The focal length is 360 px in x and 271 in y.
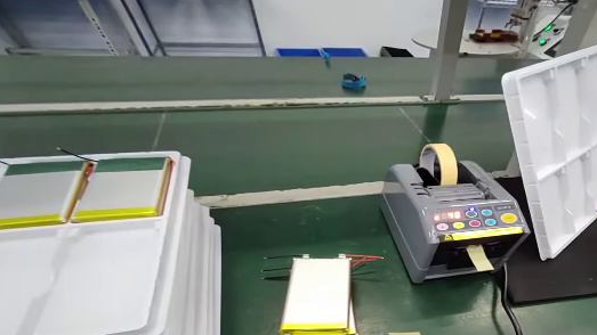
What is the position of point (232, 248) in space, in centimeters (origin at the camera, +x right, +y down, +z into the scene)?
(-9.0, 13.9, 50.0)

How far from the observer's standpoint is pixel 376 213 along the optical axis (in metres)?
0.546

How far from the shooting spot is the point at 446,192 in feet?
1.252

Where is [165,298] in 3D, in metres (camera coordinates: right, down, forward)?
(-0.105, 0.133, 0.292)

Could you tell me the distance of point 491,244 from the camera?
330mm

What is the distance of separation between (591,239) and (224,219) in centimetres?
54.1

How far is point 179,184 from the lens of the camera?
43.2cm

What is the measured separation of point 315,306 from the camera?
13.12 inches

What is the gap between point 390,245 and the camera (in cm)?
47.2

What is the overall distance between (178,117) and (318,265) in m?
0.638

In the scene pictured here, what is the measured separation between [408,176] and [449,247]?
13.0cm

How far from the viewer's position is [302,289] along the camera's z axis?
0.357 m

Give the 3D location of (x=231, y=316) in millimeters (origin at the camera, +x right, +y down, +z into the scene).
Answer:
(-82, 215, 393)

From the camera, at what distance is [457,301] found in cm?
36.6

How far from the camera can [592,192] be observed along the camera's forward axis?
0.462m
